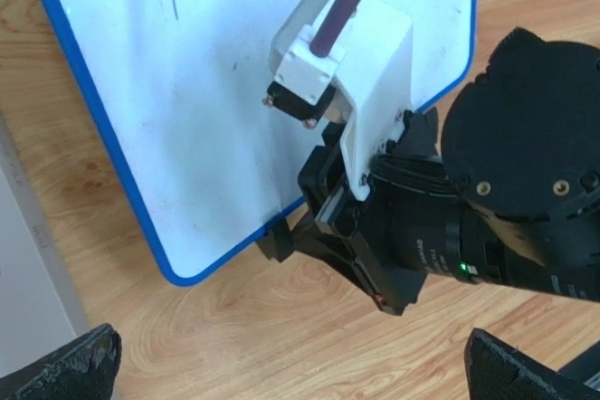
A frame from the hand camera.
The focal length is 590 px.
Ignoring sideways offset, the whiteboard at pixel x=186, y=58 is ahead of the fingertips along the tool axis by 16.9 cm.
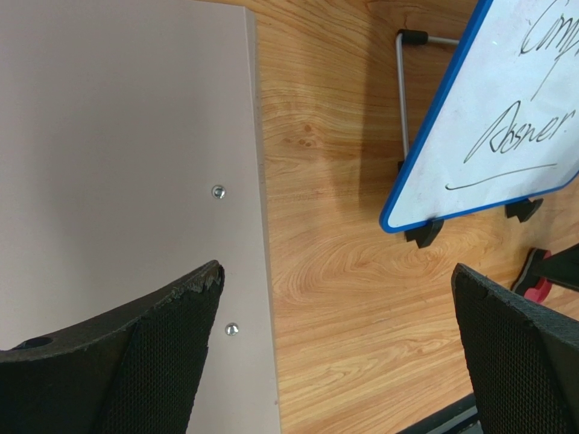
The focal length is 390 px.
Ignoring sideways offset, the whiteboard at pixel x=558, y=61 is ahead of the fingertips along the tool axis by 17.2 cm.
